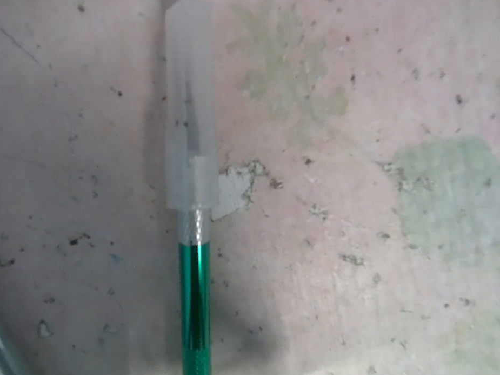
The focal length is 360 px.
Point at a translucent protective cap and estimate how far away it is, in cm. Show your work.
Location: (193, 190)
Edges: (167, 104), (214, 103)
Size in the image = √((214 - 167)² + (104 - 103)²) = 47 px
True size ≈ 1.1 cm
Distance from the camera = focal length · true size / size in the image = 360 · 1.1 / 47 = 8.4 cm
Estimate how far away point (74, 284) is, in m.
0.092
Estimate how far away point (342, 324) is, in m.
0.103
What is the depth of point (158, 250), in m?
0.092
